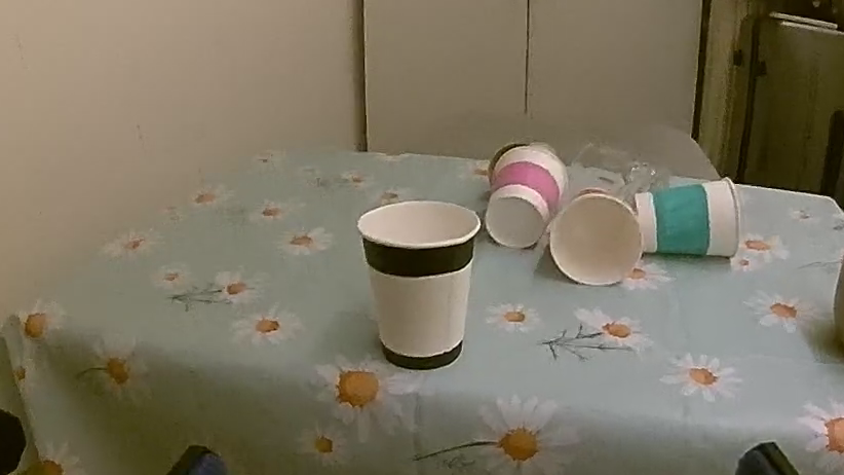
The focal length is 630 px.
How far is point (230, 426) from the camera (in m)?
0.413
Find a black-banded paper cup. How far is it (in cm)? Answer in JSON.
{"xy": [419, 284], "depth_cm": 36.6}
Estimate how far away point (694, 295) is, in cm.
49.1
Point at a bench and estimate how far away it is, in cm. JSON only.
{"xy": [691, 421], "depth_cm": 35.2}
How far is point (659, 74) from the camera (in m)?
1.711
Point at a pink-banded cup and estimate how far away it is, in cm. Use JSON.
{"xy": [527, 194], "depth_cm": 55.0}
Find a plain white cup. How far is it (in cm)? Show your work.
Position in the image: (596, 238)
Opposite edges: (594, 190), (594, 285)
Size in the image = 285 - 190 = 95 px
Physical size ~ 7.7 cm
Depth = focal length * physical size / size in the image = 630 * 7.7 / 95 = 51.1 cm
